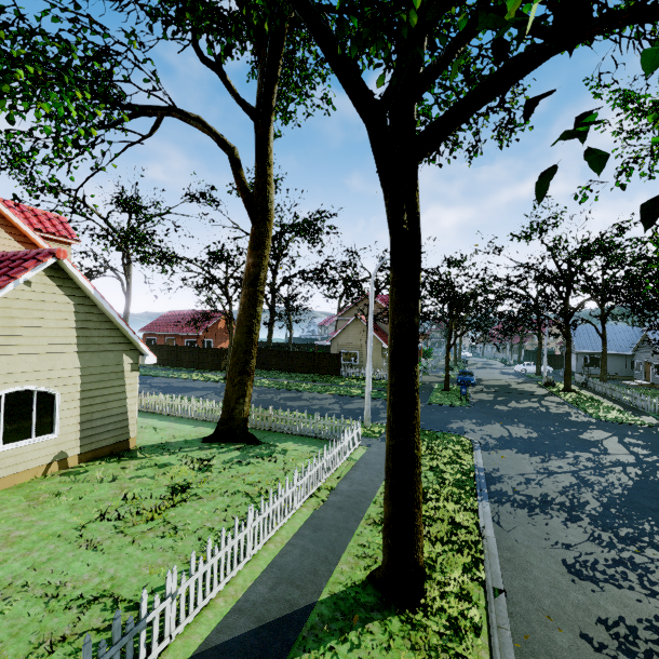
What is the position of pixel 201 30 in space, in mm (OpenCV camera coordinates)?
(-3562, -8327, 9770)

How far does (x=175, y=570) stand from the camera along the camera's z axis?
510 cm

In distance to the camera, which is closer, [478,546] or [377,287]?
[478,546]

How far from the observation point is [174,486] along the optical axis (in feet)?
32.1

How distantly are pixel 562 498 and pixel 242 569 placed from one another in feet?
30.9

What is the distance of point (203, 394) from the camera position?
966 inches

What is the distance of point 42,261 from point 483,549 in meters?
13.5

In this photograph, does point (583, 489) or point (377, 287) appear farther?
point (377, 287)

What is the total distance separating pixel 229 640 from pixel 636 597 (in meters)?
7.34

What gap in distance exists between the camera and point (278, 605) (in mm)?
5810

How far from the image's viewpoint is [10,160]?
4414 centimetres

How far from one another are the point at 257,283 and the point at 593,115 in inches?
521

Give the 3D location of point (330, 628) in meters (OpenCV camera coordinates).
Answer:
(0.01, 4.71, 5.41)

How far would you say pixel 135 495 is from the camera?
927cm

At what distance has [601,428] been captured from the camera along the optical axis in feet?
61.3

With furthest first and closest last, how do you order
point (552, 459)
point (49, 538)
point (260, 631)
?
point (552, 459) → point (49, 538) → point (260, 631)

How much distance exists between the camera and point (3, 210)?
512 inches

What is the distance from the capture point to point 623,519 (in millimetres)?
9152

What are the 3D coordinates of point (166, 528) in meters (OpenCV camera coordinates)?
(-3.63, 4.47, 7.77)

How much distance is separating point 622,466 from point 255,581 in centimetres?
1436

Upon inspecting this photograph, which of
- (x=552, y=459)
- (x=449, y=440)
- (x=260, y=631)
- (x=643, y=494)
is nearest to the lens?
(x=260, y=631)

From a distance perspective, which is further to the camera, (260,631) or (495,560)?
(495,560)

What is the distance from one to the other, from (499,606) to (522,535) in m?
2.74
